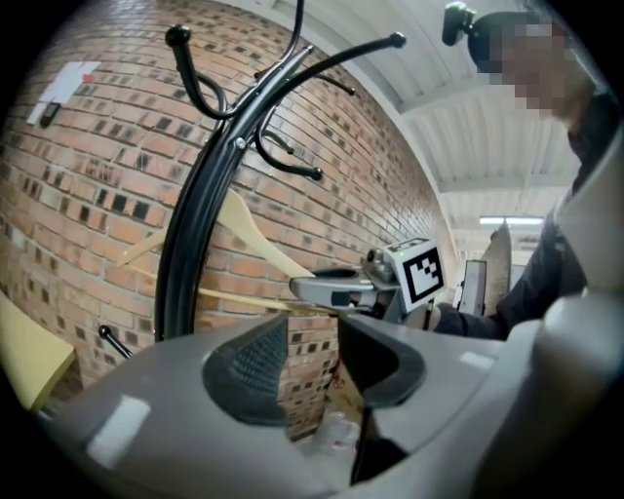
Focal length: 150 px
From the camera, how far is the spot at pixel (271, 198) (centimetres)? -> 43.3cm
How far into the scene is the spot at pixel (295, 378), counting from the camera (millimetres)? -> 525mm
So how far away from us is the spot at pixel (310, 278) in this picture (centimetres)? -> 18.5cm
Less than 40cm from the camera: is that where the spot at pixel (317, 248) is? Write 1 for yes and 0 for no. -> 0
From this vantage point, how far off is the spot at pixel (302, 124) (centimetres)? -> 46.8cm
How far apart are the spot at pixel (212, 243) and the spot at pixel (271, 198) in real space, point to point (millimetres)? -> 217mm
